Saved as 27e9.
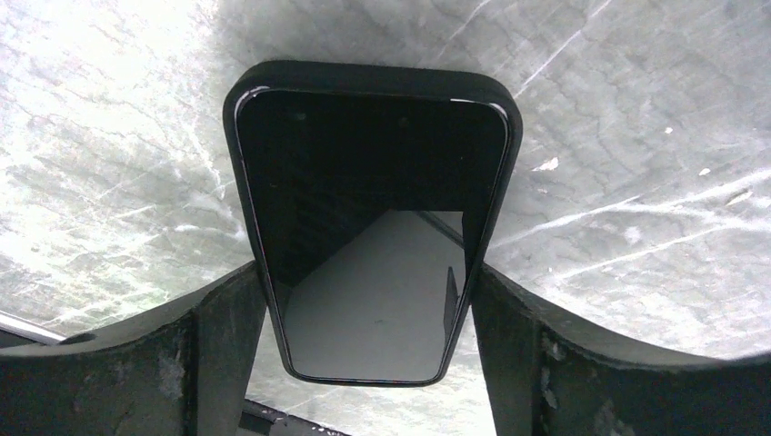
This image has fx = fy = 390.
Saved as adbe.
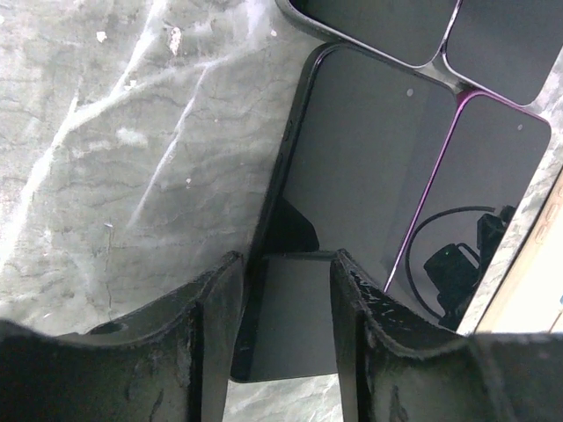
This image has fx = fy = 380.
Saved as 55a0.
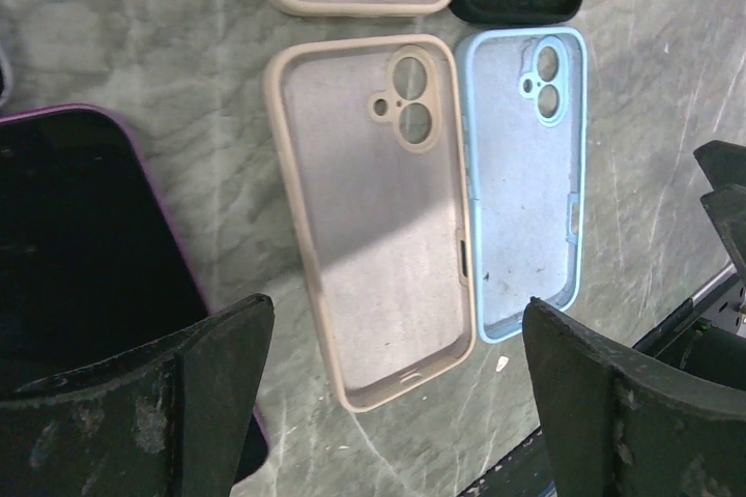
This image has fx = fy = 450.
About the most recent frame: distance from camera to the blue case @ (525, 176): 22.8cm
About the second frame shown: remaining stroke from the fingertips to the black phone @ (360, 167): 3.2cm
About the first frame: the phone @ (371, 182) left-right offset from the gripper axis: 0.3cm right
